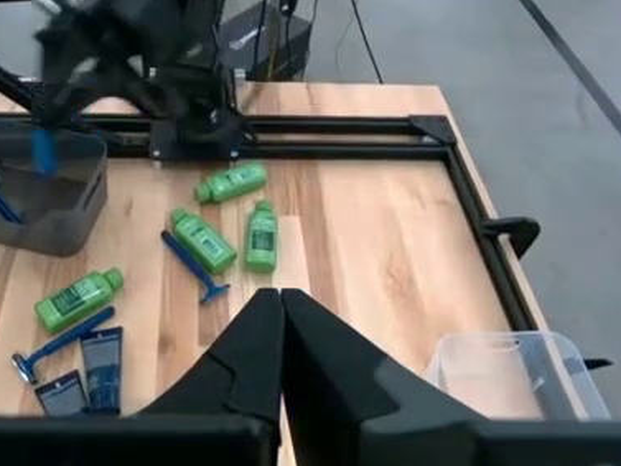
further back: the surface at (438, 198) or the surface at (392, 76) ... the surface at (392, 76)
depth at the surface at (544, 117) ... 252.6 cm
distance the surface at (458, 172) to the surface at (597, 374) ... 121.6 cm
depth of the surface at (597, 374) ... 171.7 cm
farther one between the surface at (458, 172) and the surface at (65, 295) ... the surface at (458, 172)
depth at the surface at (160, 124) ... 74.4 cm
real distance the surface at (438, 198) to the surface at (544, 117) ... 199.6 cm
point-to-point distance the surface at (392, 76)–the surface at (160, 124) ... 198.7 cm
